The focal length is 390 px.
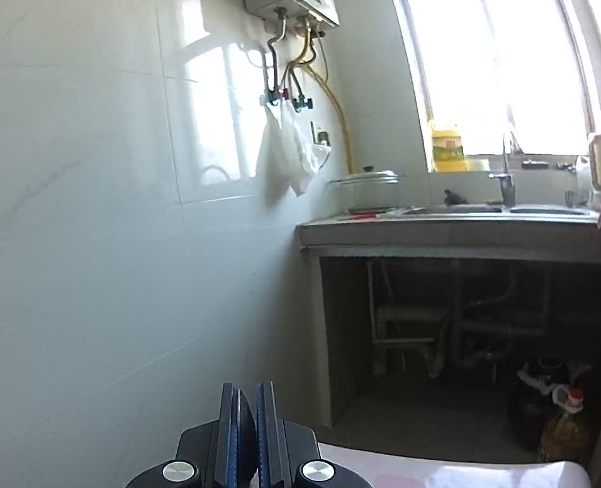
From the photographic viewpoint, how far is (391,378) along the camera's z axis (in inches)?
65.51

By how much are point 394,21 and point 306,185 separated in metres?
0.989

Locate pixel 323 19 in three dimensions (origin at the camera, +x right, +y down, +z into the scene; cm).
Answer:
(9.9, -76.3, 115.4)

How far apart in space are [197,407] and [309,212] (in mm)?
737

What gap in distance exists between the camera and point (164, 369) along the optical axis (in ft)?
2.408

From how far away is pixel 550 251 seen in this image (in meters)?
0.881

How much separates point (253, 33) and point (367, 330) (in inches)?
48.51

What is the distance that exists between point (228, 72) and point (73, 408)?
34.84 inches

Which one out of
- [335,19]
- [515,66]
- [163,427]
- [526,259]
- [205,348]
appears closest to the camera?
[163,427]

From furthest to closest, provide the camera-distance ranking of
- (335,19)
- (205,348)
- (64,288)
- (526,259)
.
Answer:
(335,19) > (526,259) > (205,348) > (64,288)

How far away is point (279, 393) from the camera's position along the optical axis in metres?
1.116

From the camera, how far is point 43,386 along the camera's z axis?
0.496 m

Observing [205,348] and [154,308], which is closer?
[154,308]

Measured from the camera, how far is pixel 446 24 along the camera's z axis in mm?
1478

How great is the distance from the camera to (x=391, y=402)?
1.465 m

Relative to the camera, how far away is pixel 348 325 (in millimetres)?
1468

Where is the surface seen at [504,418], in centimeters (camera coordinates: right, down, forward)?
(79.6, 61.6, 121.1)

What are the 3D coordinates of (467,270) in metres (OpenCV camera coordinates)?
(0.552, 0.072, 1.194)

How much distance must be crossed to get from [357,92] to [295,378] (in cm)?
121.0

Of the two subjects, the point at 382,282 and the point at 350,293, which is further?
the point at 382,282

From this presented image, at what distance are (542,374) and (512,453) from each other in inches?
11.02

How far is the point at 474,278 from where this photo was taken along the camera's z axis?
1281 mm

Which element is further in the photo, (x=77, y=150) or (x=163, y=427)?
(x=163, y=427)
